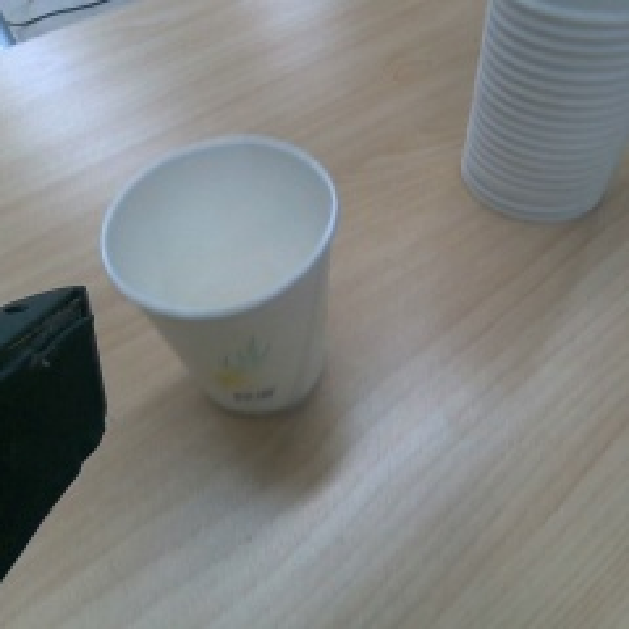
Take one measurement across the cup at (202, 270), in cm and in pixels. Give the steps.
Actual span ≈ 6.5 cm
Endpoints: (104, 261), (326, 282)
Span in pixels = √((326 - 104)² + (282 - 261)²) = 223 px
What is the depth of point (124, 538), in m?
0.193
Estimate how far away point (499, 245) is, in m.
0.267
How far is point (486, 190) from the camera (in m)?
0.275
